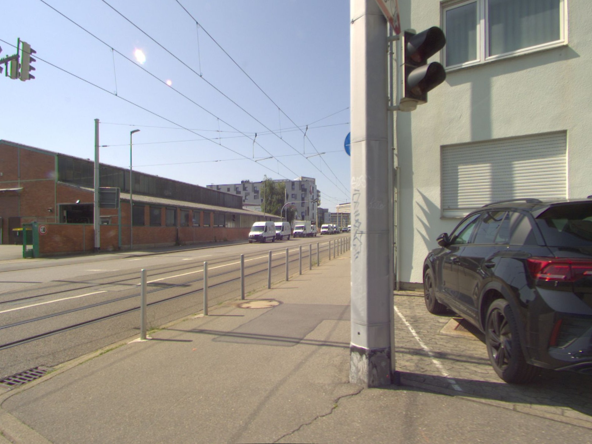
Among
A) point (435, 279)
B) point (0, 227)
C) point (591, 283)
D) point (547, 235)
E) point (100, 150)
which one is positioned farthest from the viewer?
point (0, 227)

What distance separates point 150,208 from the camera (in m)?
31.6

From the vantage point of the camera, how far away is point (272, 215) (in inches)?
2684

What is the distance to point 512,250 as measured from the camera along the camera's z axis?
3316 millimetres

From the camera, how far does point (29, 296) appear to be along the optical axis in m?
8.05

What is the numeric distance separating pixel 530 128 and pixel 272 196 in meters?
71.6

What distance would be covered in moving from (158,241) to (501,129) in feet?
100

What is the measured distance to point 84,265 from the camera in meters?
17.6

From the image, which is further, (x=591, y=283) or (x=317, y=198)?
(x=317, y=198)

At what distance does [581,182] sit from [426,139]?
262cm

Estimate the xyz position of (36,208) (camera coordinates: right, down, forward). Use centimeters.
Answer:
(-2220, -115, 2995)

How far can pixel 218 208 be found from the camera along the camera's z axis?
47.4m

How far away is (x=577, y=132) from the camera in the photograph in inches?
249

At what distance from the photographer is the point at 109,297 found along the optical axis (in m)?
7.81

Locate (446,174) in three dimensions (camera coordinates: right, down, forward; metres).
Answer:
(2.98, -0.90, 7.44)

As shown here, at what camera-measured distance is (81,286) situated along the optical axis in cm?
947

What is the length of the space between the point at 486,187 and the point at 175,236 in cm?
3224

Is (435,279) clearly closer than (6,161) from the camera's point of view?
Yes

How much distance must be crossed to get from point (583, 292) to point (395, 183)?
1504 millimetres

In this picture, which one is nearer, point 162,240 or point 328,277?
point 328,277

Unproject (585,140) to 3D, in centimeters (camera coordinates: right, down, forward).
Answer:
(475, -128, 625)

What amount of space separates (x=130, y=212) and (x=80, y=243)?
5.48 metres

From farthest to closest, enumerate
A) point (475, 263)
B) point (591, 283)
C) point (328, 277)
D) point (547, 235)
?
point (328, 277) > point (475, 263) > point (547, 235) > point (591, 283)
